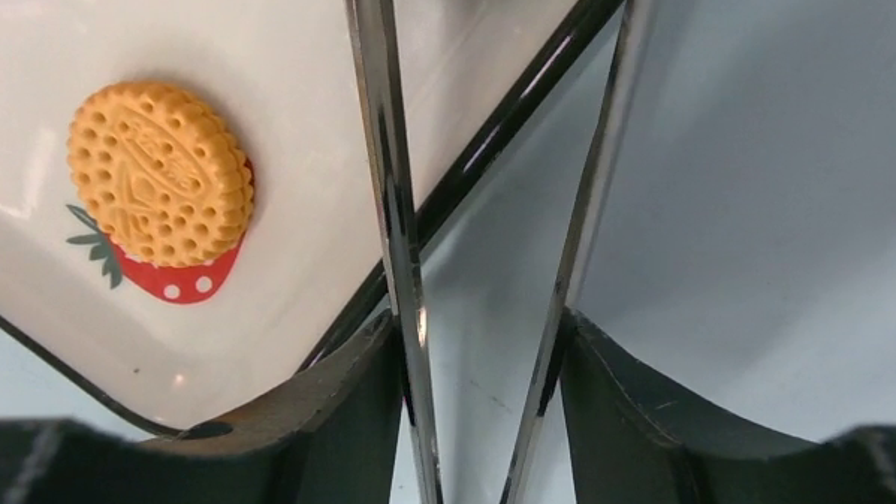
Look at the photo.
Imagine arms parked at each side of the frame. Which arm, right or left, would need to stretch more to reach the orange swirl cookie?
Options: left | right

right

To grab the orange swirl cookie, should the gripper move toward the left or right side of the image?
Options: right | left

left

